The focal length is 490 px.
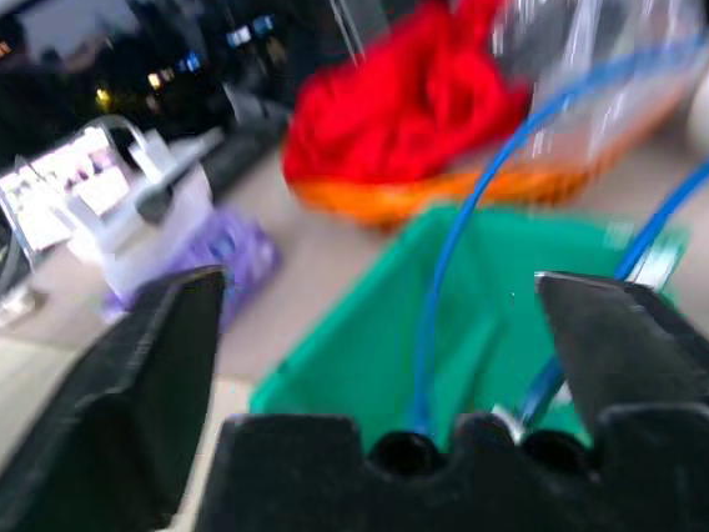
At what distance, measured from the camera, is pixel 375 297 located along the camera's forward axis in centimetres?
21.4

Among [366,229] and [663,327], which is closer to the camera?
[663,327]

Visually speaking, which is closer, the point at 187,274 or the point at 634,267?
the point at 187,274

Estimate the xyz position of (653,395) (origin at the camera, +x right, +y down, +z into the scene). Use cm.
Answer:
(3.9, 1.7, 6.4)

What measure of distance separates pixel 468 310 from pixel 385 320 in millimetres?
47

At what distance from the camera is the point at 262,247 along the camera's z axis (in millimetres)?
390

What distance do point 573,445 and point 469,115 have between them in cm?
27.5

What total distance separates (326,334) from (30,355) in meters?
0.416

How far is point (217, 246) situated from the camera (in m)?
0.386

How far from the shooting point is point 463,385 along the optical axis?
0.736ft

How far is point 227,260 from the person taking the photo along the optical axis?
0.377 meters

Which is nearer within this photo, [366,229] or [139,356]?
[139,356]

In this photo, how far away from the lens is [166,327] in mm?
71

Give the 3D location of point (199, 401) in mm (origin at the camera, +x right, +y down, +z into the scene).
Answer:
(-25, 22, 78)

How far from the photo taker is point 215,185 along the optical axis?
0.511 m

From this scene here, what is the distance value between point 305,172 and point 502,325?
194 millimetres

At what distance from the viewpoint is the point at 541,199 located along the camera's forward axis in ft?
0.919
